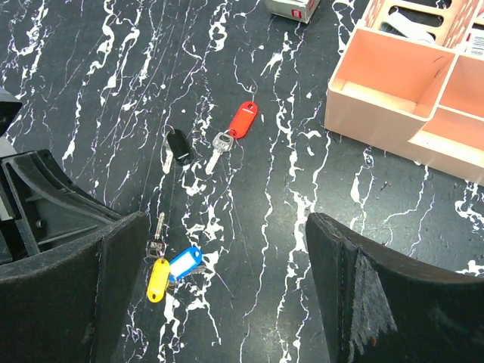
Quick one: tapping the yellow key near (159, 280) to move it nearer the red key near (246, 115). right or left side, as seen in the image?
left
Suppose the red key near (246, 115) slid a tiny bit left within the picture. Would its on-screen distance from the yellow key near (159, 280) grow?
no
